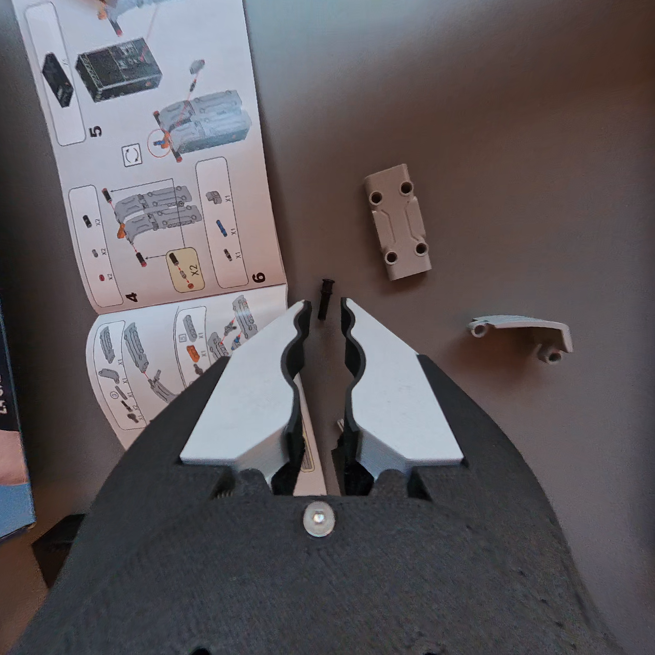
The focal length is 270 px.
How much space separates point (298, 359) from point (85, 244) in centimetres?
15.8

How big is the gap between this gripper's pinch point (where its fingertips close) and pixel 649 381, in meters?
0.186

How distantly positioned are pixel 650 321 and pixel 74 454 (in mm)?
370

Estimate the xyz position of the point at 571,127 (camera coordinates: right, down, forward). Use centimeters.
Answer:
(12.3, -10.1, 13.9)

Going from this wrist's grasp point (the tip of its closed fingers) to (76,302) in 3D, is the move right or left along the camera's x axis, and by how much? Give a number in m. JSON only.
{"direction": "left", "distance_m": 0.160}

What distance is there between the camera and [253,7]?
14.2 cm

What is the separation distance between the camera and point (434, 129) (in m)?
0.144

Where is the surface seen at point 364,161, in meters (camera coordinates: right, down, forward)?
(0.020, -0.091, 0.150)

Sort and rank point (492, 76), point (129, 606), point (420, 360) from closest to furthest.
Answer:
1. point (129, 606)
2. point (420, 360)
3. point (492, 76)

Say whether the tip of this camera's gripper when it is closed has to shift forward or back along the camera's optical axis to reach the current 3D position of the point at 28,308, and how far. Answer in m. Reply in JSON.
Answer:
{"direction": "forward", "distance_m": 0.026}

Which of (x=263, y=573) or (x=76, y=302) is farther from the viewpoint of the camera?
(x=76, y=302)

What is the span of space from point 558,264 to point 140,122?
9.60 inches

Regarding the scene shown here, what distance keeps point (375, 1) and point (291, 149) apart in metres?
0.079

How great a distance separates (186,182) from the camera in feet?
0.508

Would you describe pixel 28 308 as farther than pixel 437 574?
Yes

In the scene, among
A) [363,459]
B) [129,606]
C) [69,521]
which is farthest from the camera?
[69,521]

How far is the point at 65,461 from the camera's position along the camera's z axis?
197 mm

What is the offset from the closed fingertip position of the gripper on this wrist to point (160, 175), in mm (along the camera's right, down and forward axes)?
(-94, -72, 3)

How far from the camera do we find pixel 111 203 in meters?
0.161

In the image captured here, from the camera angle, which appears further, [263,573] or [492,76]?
[492,76]

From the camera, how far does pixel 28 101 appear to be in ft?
0.519

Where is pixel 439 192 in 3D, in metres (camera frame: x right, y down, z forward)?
(0.061, -0.073, 0.149)

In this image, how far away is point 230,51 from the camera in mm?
145

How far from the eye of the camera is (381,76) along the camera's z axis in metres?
0.143

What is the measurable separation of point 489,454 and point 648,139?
187 millimetres

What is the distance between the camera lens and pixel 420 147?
5.76 inches
